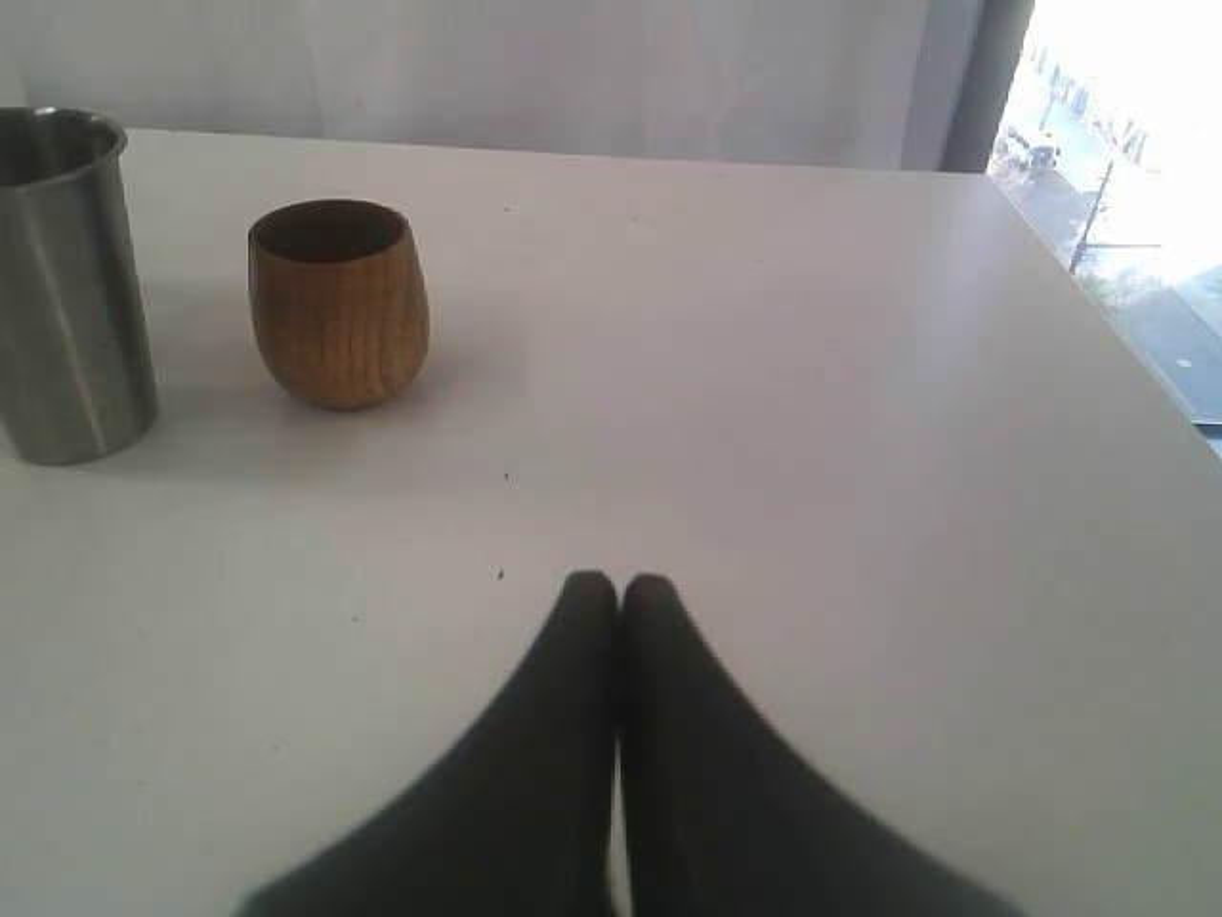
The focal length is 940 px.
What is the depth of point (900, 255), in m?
0.633
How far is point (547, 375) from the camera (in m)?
0.490
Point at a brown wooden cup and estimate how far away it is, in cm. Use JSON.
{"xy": [340, 304], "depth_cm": 41.8}
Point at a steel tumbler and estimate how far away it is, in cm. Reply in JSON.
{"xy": [69, 289], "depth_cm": 36.4}
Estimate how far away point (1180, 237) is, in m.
1.999
